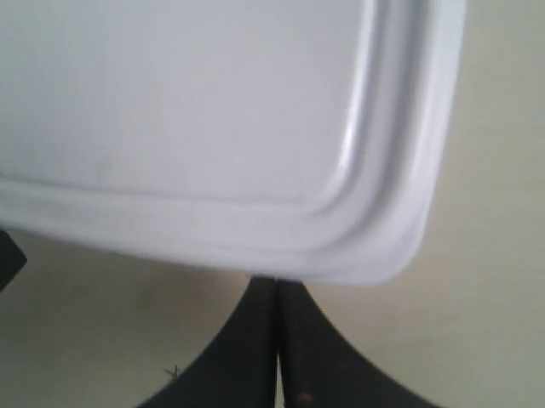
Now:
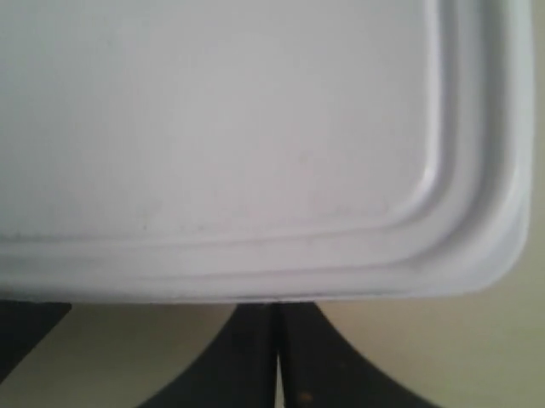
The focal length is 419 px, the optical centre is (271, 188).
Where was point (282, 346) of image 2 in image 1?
on the gripper
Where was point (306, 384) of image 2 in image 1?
on the gripper
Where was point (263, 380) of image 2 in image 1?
on the gripper
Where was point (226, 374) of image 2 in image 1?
on the gripper
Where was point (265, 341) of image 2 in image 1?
on the gripper
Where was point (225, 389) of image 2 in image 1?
on the gripper
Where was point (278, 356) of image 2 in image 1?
on the gripper
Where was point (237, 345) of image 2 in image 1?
on the gripper
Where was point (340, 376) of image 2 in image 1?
on the gripper
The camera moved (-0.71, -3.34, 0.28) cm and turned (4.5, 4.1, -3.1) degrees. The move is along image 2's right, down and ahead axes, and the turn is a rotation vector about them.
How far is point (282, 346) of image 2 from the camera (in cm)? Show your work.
In image 1: it moves with the camera, so can't triangulate
Depth by eye ~ 9.5 cm
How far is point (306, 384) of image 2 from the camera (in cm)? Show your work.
In image 1: it moves with the camera, so can't triangulate
Depth by eye ~ 6.6 cm
